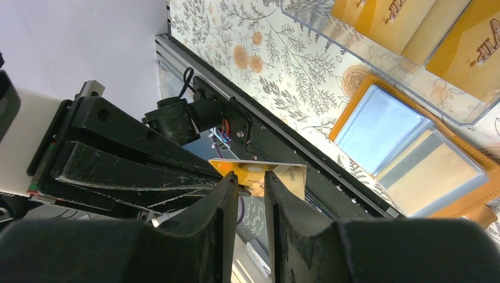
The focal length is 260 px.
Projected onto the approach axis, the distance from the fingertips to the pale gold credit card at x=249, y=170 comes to 1.7 cm.
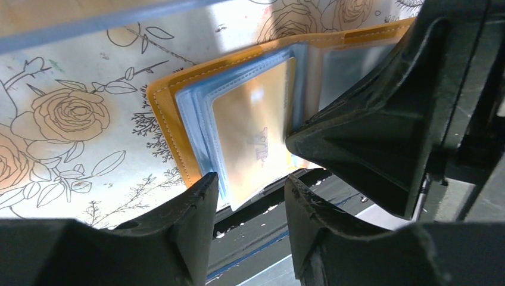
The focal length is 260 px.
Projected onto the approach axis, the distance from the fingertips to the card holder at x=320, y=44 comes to 3.9 cm.
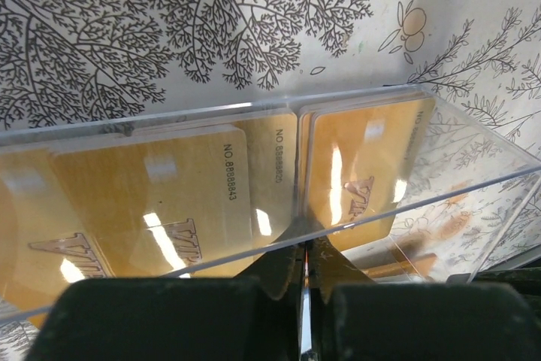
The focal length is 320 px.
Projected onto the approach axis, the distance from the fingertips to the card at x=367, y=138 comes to 1.8 cm.
